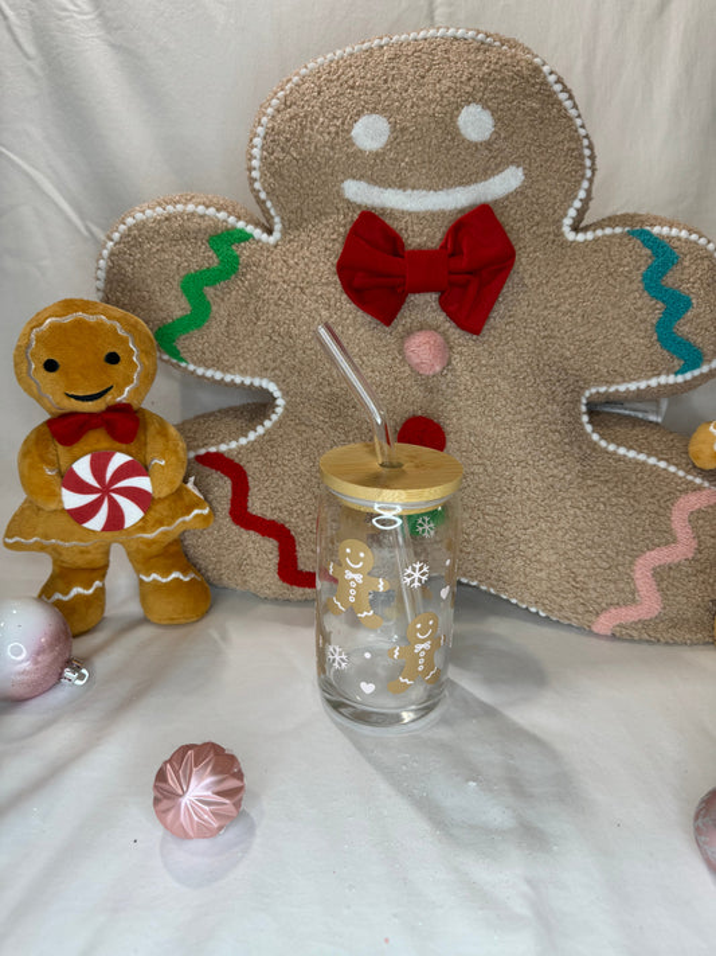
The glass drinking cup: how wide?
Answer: 7.4 cm.
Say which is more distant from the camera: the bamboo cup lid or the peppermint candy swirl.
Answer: The peppermint candy swirl.
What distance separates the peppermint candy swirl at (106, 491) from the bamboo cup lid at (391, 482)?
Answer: 19.0 cm.
